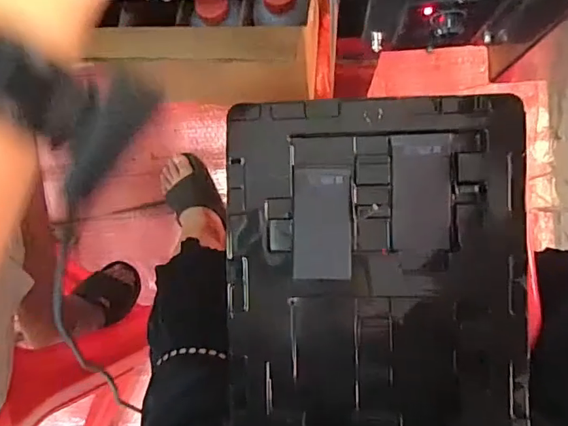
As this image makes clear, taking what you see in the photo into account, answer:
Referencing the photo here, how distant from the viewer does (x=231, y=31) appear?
673 mm

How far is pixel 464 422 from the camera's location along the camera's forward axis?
36.6 cm

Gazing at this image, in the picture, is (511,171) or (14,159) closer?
(14,159)

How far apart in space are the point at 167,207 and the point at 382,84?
51.7 centimetres

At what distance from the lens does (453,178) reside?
0.377 metres

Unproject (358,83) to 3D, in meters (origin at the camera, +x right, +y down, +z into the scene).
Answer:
(0.076, -0.132, 0.512)

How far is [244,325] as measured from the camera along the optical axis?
0.374 m

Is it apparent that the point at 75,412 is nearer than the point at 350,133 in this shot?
No

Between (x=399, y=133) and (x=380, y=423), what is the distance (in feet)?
0.722

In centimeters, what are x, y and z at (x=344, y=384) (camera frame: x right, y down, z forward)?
(4.7, 13.2, 38.0)

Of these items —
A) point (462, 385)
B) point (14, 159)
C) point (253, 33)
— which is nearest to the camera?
point (14, 159)

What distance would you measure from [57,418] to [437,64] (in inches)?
42.57

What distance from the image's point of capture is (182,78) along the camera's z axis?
658mm

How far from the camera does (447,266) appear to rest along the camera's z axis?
0.377 metres

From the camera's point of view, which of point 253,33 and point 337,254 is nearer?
point 337,254

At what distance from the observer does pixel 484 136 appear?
0.375 metres

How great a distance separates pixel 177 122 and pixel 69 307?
1.484ft

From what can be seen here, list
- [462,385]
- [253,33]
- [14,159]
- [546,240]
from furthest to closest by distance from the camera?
[546,240], [253,33], [462,385], [14,159]

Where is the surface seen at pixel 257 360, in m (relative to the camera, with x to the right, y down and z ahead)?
(-0.020, 0.112, 0.374)

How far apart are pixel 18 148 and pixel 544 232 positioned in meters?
1.004

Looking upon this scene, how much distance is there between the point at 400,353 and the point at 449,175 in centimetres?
14.0

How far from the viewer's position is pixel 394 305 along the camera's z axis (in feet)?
1.250

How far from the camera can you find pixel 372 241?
1.250ft
